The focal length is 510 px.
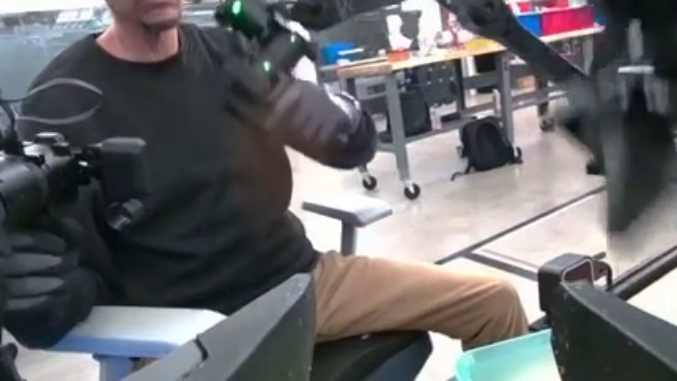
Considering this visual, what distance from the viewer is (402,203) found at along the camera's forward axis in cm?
346.4

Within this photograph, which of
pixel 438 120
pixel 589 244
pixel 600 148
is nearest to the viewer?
pixel 600 148

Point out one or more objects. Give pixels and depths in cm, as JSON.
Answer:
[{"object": "seated person", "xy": [202, 166], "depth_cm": 79.9}]

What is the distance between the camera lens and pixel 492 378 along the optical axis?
30.8cm

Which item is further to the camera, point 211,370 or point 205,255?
point 205,255

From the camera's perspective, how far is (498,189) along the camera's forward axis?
3.392 meters

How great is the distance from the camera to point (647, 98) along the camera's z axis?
230mm

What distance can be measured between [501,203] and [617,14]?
3026 millimetres

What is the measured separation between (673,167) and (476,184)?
11.460ft

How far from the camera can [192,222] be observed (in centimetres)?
80.2

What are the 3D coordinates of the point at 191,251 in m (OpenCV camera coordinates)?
(-0.221, 0.093, 0.801)

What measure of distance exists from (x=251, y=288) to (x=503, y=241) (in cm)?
199.9

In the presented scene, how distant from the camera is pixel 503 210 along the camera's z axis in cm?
300.2

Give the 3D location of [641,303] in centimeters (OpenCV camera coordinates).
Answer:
(27.5, 10.2, 43.4)

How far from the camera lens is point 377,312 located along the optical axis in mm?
946

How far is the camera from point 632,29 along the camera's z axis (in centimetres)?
21.8

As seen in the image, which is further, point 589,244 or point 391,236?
point 391,236

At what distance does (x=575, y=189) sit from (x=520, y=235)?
754mm
